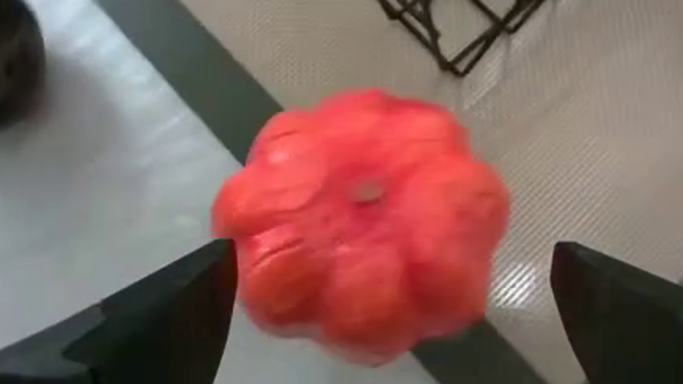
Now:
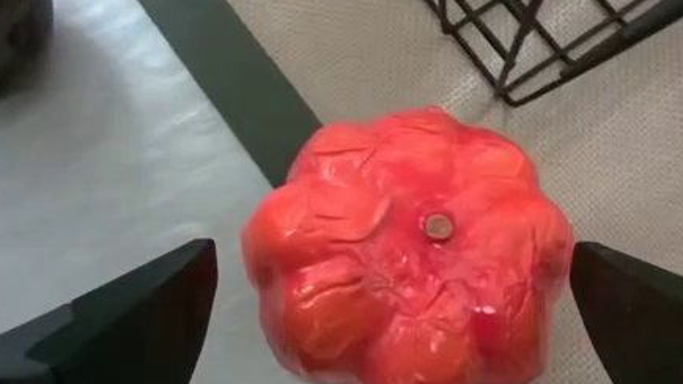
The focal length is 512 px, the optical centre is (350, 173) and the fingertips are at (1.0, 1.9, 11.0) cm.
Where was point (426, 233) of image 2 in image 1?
[358, 197]
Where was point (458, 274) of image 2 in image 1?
[388, 229]
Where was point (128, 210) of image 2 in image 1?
[127, 211]
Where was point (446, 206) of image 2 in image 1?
[376, 172]
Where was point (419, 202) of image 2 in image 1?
[352, 170]
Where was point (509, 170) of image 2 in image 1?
[434, 134]
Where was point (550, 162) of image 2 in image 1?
[498, 124]
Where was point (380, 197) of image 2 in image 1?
[317, 170]
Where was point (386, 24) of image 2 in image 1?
[339, 18]
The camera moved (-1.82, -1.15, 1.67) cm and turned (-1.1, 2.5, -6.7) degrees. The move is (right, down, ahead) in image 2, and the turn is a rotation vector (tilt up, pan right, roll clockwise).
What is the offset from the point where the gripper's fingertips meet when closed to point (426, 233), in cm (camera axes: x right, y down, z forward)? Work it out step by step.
In image 1: (358, 197)
Lens distortion: small
Without the rotation = (358, 197) rotated by (1.1, -2.5, 6.7) degrees = (333, 187)
Disparity in x = 333 − 426 = -93 px
Pixels from centre = 333 − 350 = -17 px
Depth = (focal length × move right − pixels from centre × move ahead) / disparity = (512 × (-1.82) − (-17) × 1.67) / (-93) = (-931.84 − (-28.39)) / (-93) = -903.45 / (-93) = 9.7 cm
Right of the camera = (x − centre x) × depth / focal length = (426 − 350) × 9.7 / 512 = 1.4 cm
Down from the camera = (y − centre y) × depth / focal length = (233 − 173) × 9.7 / 512 = 1.1 cm
Offset = (right, down, depth) − fingertips = (1.4, 1.1, 9.7) − (1.0, 1.9, 11.0) = (0.4, -0.8, -1.3) cm
Between the fingers? maybe
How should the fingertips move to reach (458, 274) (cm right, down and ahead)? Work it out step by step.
In image 1: (388, 229)
Lens distortion: small
Without the rotation = (388, 229) rotated by (1.1, -2.5, 6.7) degrees = (359, 222)
Disparity in x = 359 − 458 = -99 px
Pixels from centre = 359 − 350 = 9 px
Depth = (focal length × move right − pixels from centre × move ahead) / disparity = (512 × (-1.82) − 9 × 1.67) / (-99) = (-931.84 − 15.03) / (-99) = -946.87 / (-99) = 9.6 cm
Right of the camera = (x − centre x) × depth / focal length = (458 − 350) × 9.6 / 512 = 2.0 cm
Down from the camera = (y − centre y) × depth / focal length = (274 − 173) × 9.6 / 512 = 1.9 cm
Offset = (right, down, depth) − fingertips = (2.0, 1.9, 9.6) − (1.0, 1.9, 11.0) = (1.0, 0.0, -1.4) cm
Between the fingers? yes
